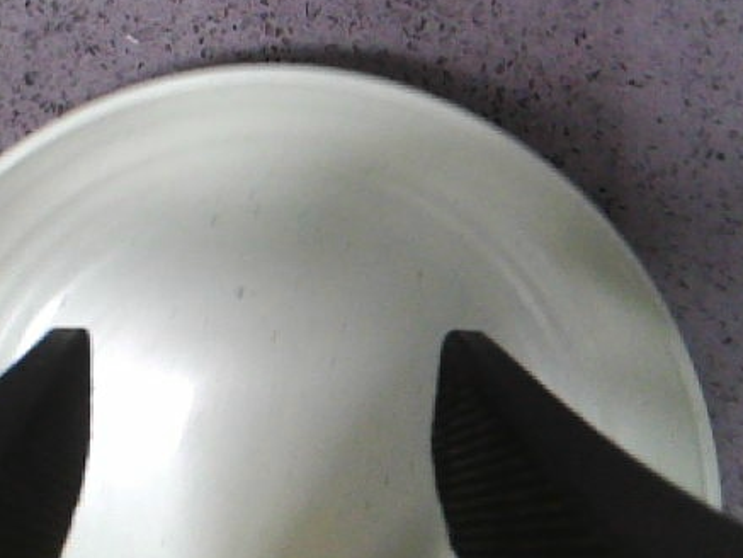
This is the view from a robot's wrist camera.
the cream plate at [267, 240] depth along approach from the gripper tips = 3.3in
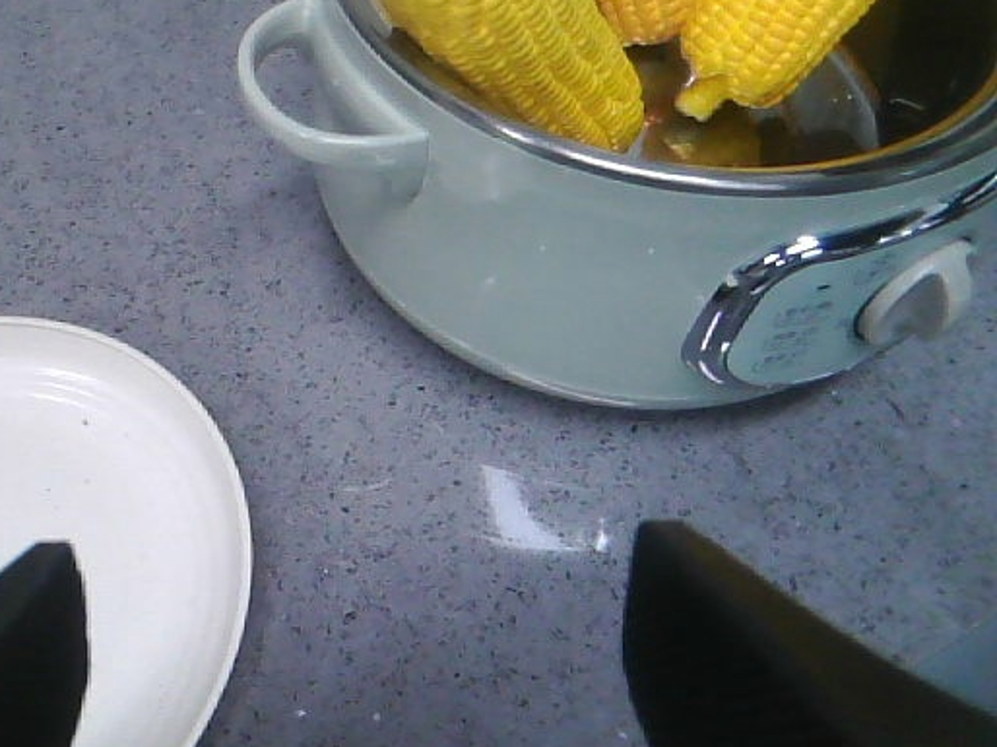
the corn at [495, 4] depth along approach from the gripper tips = 6.7in
